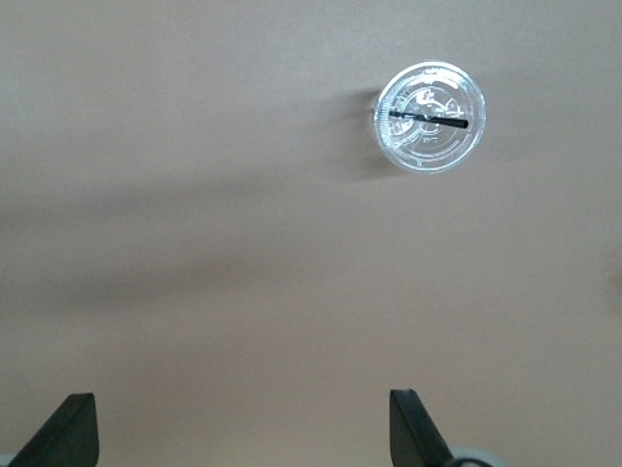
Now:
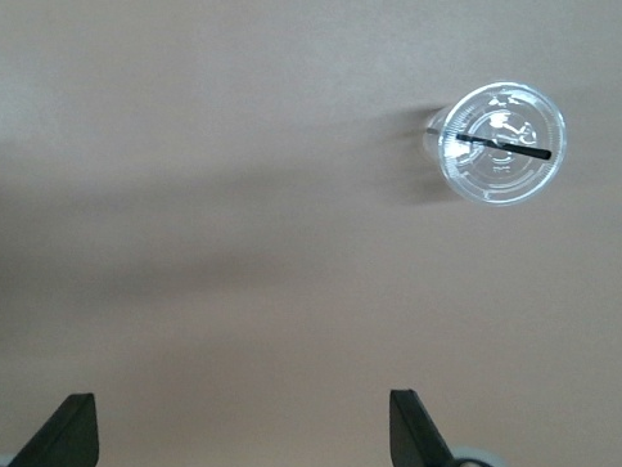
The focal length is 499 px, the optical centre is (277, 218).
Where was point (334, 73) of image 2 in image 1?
[285, 59]
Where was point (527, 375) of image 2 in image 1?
[471, 335]
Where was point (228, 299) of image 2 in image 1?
[193, 274]
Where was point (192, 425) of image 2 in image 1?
[163, 396]
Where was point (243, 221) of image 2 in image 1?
[205, 200]
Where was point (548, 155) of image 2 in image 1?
[465, 124]
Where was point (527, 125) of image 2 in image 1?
[452, 100]
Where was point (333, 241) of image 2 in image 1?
[289, 216]
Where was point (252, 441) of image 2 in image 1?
[220, 409]
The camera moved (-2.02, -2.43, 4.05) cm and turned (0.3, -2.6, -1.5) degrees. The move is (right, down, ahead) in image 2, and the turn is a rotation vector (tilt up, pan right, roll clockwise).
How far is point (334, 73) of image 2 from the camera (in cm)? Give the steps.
Match in image 1: (285, 59)
Lens distortion: small
Without the rotation = (285, 59) rotated by (-0.3, 2.6, 1.5) degrees = (312, 62)
Parallax in x = 312 - 334 = -22 px
Pixels from centre = 312 - 277 = 35 px
Depth = (focal length * move right - pixels from centre * move ahead) / parallax = (499 * (-2.02) - 35 * 4.05) / (-22) = (-1007.98 - 141.75) / (-22) = -1149.73 / (-22) = 52.3 cm
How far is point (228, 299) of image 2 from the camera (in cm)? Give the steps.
Match in image 1: (193, 274)
Lens distortion: small
Without the rotation = (193, 274) rotated by (-0.3, 2.6, 1.5) degrees = (215, 274)
Parallax in y = 274 - 299 = -25 px
Pixels from centre = 274 - 218 = 56 px
Depth = (focal length * move down - pixels from centre * move ahead) / parallax = (499 * (-2.43) - 56 * 4.05) / (-25) = (-1212.57 - 226.8) / (-25) = -1439.37 / (-25) = 57.6 cm
